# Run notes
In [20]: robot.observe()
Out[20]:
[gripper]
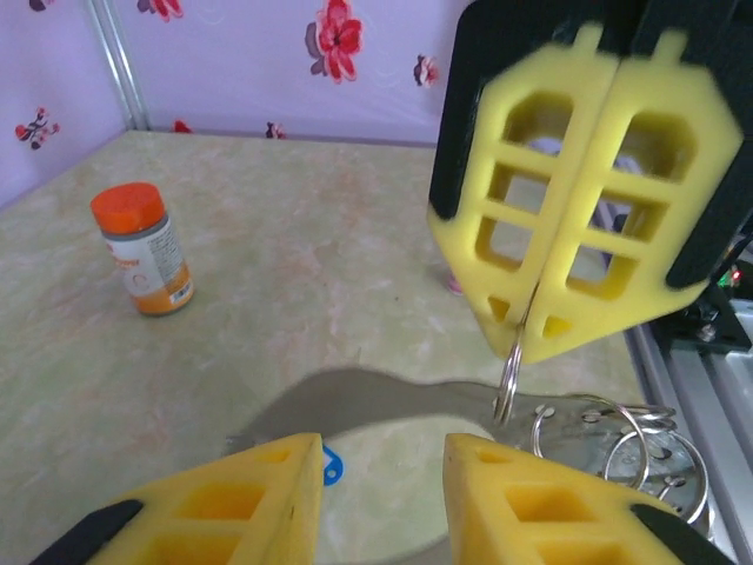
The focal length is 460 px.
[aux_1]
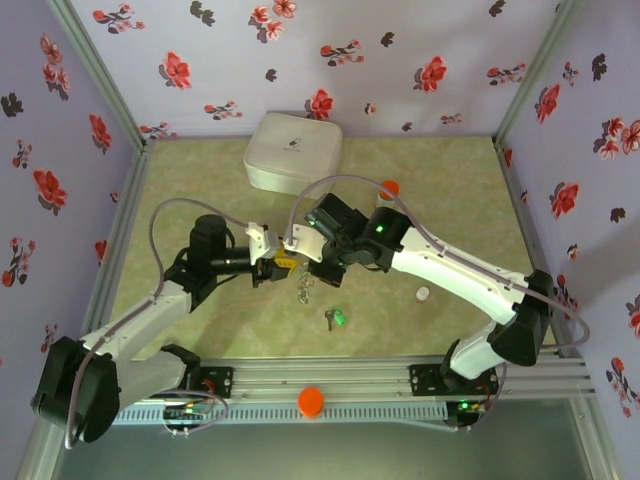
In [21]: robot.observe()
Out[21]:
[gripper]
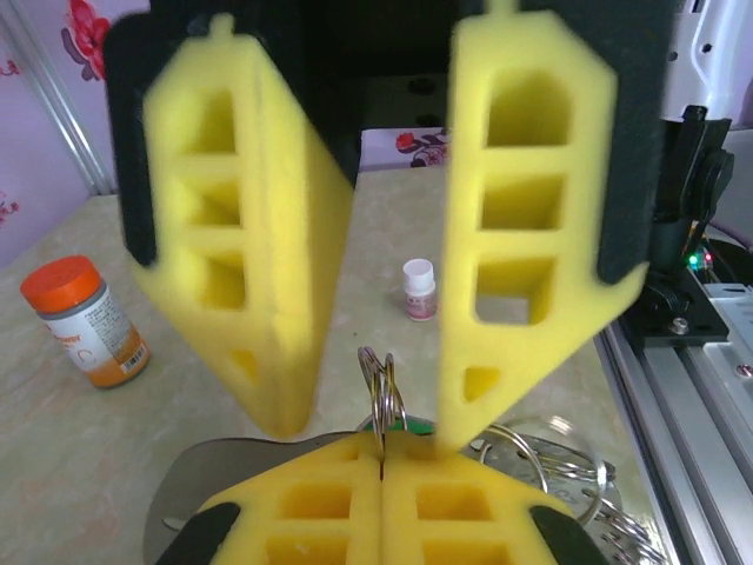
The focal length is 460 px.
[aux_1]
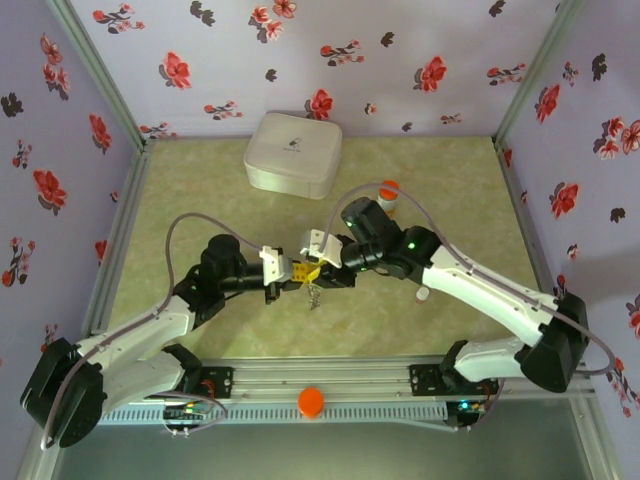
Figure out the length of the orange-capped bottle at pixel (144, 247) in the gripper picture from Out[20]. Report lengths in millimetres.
115 millimetres
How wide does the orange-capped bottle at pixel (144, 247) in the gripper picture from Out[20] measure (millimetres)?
49 millimetres
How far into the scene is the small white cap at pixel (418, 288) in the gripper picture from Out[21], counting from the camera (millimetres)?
395 millimetres
